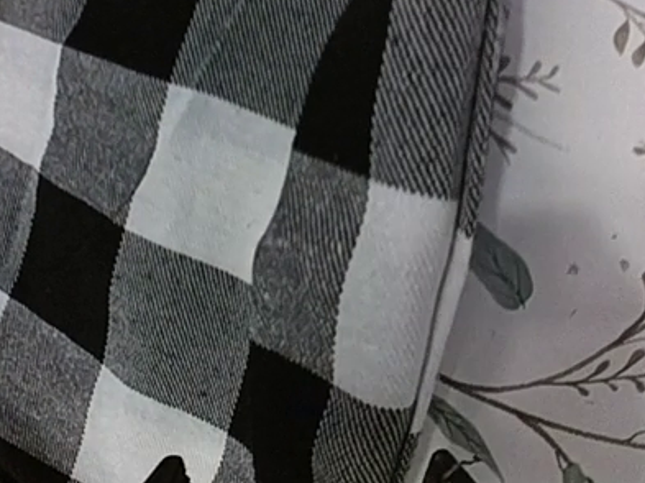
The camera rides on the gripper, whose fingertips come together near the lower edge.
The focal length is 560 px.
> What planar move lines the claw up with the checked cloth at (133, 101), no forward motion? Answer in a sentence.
Getting the TCP in line with the checked cloth takes 4.2 centimetres left and 5.1 centimetres up.
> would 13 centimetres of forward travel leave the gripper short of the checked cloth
No
